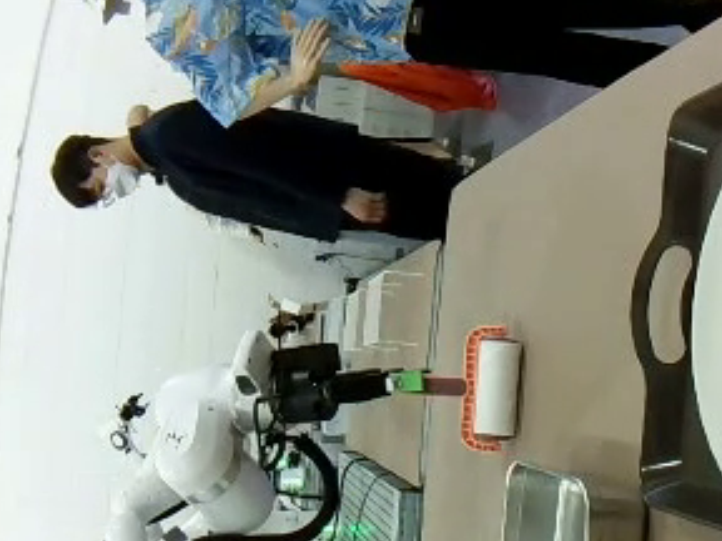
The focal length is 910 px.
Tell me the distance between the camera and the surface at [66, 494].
Roughly 4.57 metres from the viewpoint.
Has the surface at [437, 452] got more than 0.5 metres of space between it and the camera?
yep
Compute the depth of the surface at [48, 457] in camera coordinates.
It's roughly 4.57 metres from the lens.
